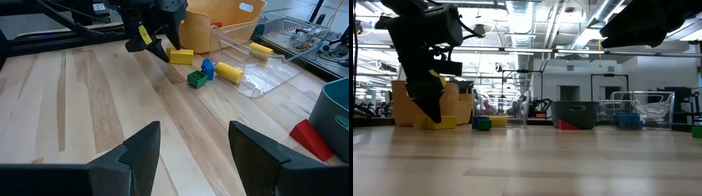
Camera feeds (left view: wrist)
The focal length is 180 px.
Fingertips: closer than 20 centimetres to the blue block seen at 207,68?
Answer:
no
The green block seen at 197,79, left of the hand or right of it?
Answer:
right
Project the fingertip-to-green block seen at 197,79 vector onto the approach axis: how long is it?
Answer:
approximately 29.2 centimetres
